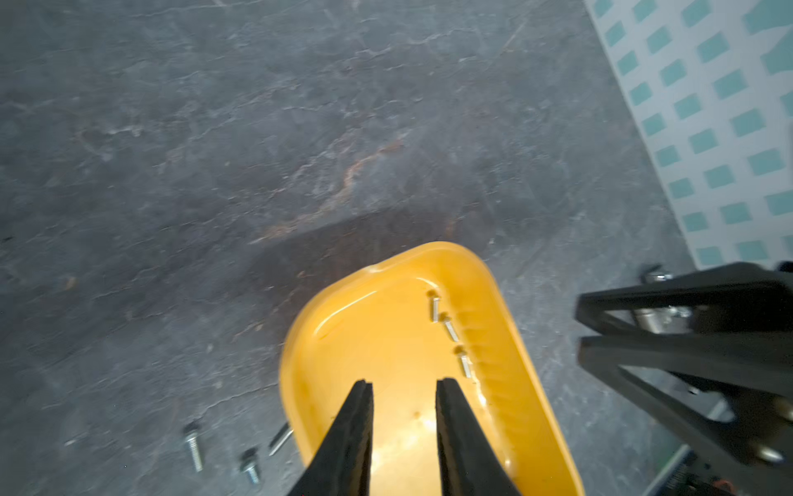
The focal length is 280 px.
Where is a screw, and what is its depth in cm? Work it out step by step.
Location: (191, 438)
Edges: (190, 430), (197, 471)
Apparent span = sqrt((197 - 190)^2 + (471 - 430)^2) = 42 px
Physical span ≈ 2.6 cm
Depth = focal length * physical span / apparent span = 280 * 2.6 / 42 = 17.3 cm
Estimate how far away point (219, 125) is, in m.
0.24
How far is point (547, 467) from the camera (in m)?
0.23
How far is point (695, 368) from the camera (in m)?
0.12
